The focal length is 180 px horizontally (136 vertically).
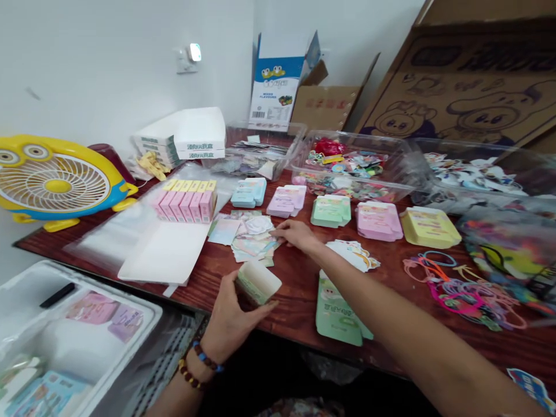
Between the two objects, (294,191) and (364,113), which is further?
(364,113)

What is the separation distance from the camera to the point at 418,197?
0.656 meters

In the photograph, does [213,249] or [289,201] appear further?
[289,201]

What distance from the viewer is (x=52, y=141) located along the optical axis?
276 mm

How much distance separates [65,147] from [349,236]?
28.16 inches

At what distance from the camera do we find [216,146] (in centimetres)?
46.0

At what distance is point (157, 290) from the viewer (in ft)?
1.060

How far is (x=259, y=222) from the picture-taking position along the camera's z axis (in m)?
0.472

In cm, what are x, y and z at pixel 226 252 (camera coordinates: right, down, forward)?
(-12.1, 13.9, 41.2)

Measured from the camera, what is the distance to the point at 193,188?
0.447m

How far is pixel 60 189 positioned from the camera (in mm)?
312

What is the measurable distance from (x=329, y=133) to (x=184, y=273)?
2.788 feet

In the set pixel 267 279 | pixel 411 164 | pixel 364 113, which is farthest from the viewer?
pixel 364 113

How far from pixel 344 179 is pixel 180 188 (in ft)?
1.740

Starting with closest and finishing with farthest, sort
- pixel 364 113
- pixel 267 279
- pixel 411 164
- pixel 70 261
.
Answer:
pixel 267 279 → pixel 70 261 → pixel 411 164 → pixel 364 113

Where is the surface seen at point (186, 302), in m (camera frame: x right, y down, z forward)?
(-0.170, 0.235, 0.313)

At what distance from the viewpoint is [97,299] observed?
1.574 ft

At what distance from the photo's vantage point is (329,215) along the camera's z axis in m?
0.512

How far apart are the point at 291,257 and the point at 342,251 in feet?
0.394

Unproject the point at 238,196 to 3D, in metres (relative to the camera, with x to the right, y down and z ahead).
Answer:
(-0.116, -0.048, 0.516)

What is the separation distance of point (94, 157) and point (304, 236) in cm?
53.4

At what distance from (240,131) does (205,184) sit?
0.587 m

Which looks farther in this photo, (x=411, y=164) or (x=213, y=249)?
(x=411, y=164)
